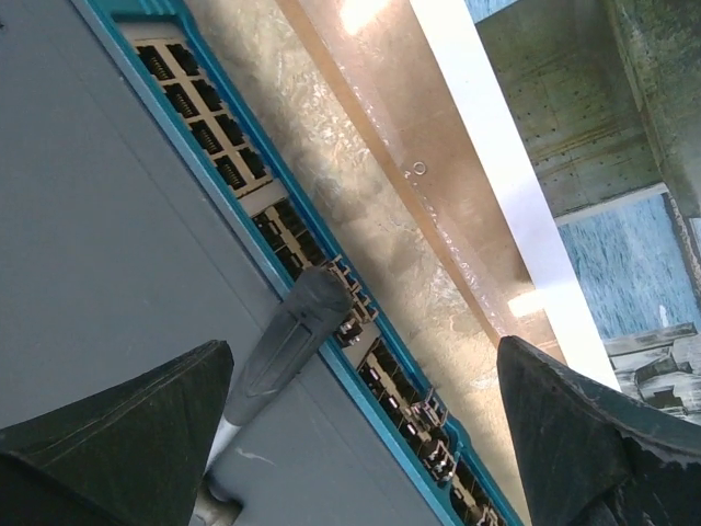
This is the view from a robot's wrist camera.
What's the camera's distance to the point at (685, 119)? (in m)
0.122
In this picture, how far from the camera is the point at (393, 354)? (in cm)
19.8
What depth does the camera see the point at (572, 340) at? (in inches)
6.5
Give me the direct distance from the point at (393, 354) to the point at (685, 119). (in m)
0.132
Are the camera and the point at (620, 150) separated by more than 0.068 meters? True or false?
true
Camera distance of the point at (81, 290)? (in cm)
20.9
